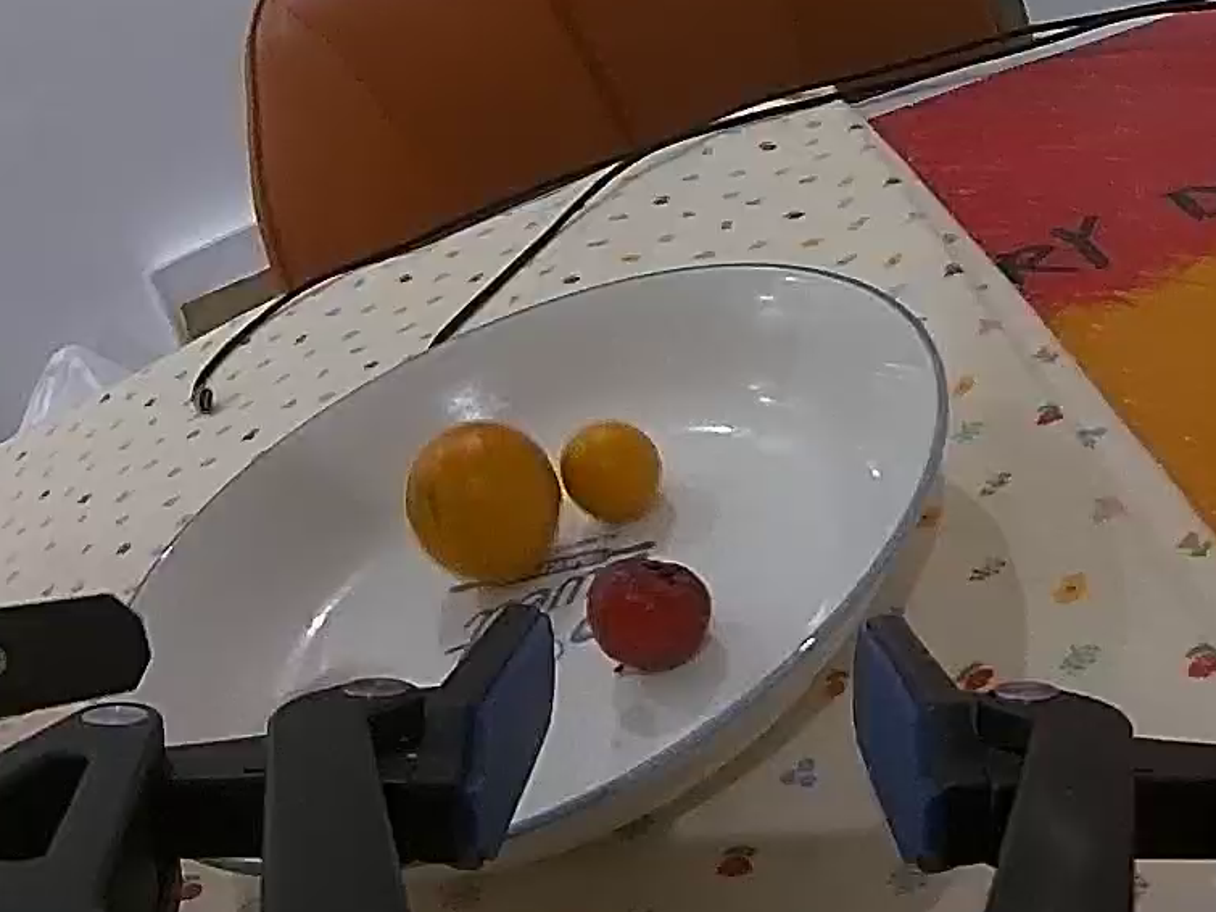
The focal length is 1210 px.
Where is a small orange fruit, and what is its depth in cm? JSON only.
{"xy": [480, 489], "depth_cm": 27.5}
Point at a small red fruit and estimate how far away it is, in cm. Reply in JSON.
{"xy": [649, 611], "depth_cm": 23.4}
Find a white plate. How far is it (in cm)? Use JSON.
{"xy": [793, 400], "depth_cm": 29.3}
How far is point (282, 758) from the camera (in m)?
0.082
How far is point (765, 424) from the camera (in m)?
0.297
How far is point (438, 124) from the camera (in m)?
0.680
